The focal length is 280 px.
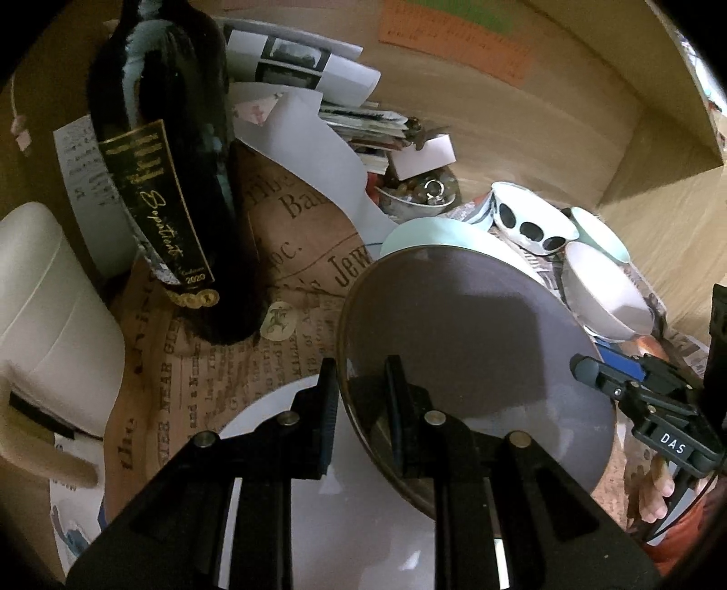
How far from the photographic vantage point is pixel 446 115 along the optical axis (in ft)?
0.96

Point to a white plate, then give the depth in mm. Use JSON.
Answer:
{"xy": [255, 413], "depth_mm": 137}

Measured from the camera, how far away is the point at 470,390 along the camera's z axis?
0.15m

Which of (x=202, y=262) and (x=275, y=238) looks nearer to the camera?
(x=202, y=262)

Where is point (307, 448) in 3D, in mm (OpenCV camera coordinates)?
(-15, 45, 71)

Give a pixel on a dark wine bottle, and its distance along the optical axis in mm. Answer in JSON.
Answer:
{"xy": [168, 182], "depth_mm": 90}

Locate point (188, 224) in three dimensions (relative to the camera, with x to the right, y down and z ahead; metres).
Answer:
(-0.081, -0.032, 0.110)

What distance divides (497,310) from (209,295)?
0.626 ft

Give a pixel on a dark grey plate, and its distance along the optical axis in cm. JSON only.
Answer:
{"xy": [455, 341], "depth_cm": 16.5}

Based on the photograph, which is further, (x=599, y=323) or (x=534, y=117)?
(x=534, y=117)

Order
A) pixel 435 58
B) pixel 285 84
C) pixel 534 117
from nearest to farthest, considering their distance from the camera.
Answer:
pixel 285 84
pixel 435 58
pixel 534 117

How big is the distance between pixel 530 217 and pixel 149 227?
36.1cm

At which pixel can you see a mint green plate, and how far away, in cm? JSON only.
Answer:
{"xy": [432, 232], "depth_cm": 28.4}

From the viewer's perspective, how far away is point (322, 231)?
0.20 metres

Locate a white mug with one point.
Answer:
(46,327)

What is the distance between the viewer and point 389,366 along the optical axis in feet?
0.36

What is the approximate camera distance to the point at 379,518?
0.12 metres

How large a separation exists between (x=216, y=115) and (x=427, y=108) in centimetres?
28.3

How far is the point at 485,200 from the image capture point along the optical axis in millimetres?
326

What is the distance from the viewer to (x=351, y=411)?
0.10m

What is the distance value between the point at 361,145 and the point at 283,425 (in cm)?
21.2

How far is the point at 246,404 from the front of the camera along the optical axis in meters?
0.16
